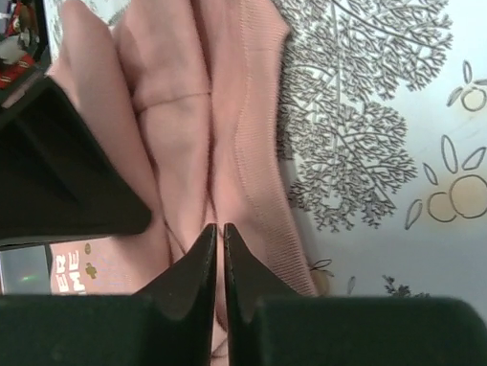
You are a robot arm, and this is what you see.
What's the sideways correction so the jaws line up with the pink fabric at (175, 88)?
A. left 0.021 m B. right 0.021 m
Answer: A.
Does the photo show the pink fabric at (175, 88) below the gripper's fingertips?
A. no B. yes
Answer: A.
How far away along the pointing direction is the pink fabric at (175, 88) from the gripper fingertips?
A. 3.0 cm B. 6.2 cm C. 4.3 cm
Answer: B.
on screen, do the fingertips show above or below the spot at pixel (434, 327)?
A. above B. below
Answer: A.
